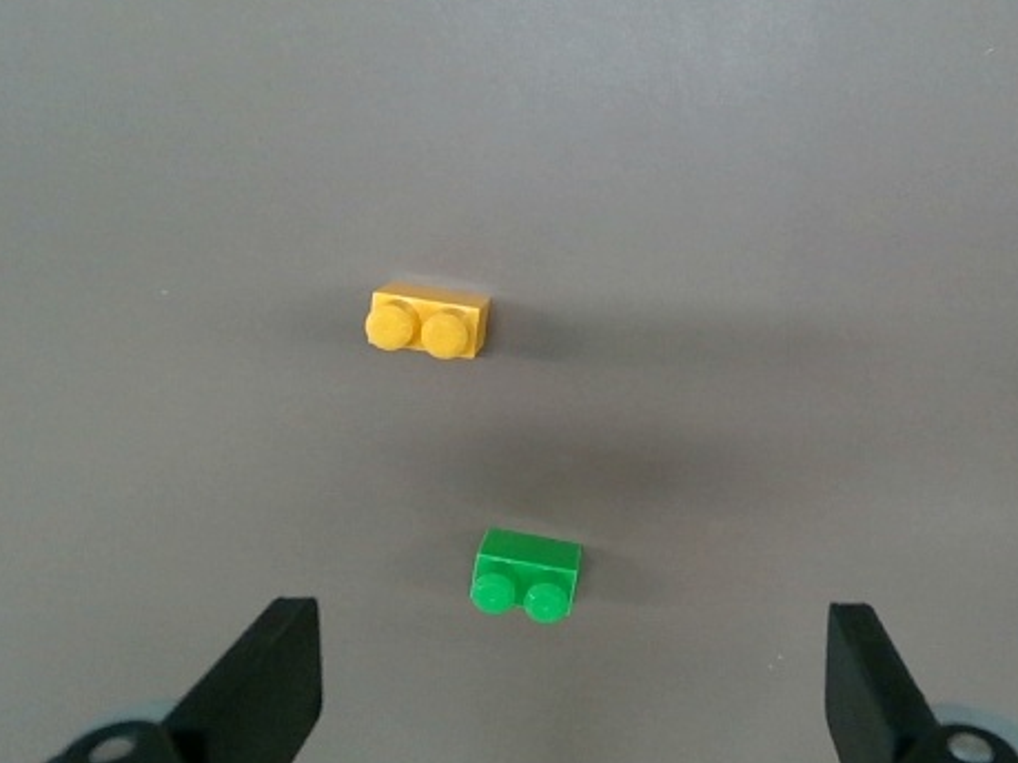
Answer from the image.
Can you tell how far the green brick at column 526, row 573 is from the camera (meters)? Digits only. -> 0.525
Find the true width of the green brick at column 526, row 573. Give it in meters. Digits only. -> 0.065
